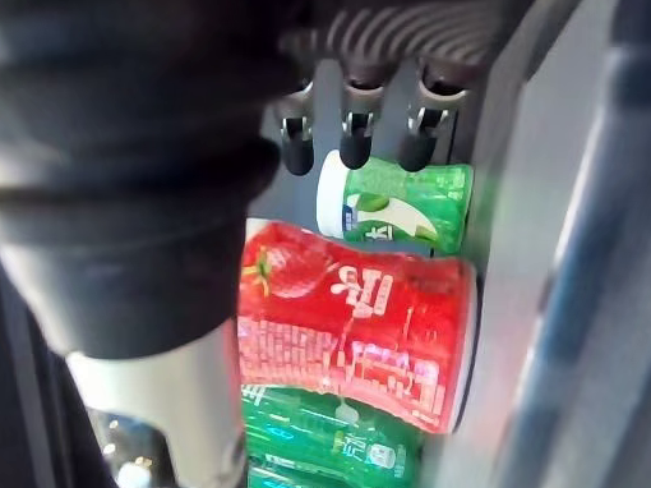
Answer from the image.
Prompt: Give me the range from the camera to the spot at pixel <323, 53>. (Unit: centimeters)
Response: 7.3 centimetres

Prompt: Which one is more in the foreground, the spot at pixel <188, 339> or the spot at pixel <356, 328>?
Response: the spot at pixel <188, 339>

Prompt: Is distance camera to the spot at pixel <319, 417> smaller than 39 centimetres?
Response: yes

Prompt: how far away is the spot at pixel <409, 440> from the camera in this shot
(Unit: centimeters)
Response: 27.9 centimetres

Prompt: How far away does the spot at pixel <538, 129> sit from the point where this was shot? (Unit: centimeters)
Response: 8.3 centimetres

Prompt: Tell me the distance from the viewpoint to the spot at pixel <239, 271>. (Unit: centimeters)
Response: 7.0 centimetres

